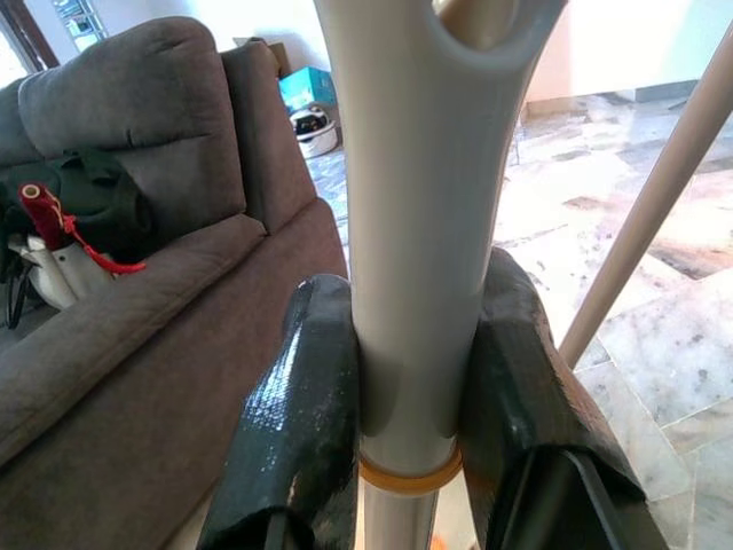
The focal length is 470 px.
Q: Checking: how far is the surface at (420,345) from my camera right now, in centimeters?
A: 7.1 cm
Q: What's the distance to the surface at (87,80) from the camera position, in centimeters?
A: 90.1 cm
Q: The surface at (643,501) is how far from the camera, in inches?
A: 2.5 in
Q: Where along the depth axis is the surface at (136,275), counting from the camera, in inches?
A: 32.6 in
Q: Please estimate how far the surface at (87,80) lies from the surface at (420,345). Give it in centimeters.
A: 106.7 cm
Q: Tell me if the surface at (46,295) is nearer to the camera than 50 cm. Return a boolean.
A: false
